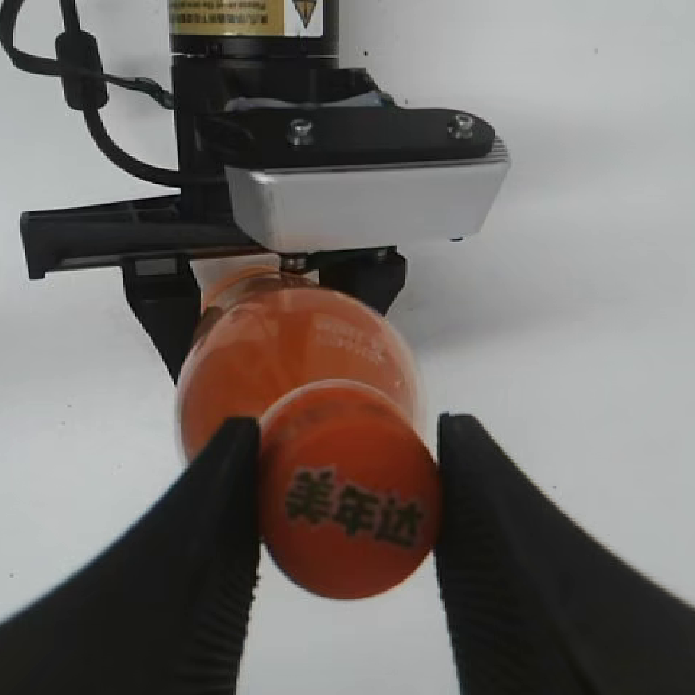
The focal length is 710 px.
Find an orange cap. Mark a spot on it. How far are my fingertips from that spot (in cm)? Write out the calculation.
Where the fingertips would meet: pixel (352, 474), depth ≈ 12.1 cm
Orange cap: pixel (349, 488), depth ≈ 10.4 cm
Ahead = object depth - fingertip depth = 10.4 - 12.1 = -1.7 cm
Right of the fingertips ≈ 0.0 cm
Down from the fingertips ≈ -0.2 cm
Total distance = sqrt(ahead^2 + right^2 + down^2) = sqrt((-1.7)^2 + 0.0^2 + (-0.2)^2) = 1.7 cm
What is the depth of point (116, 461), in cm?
33.4
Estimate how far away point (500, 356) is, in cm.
36.6
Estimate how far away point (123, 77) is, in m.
0.318
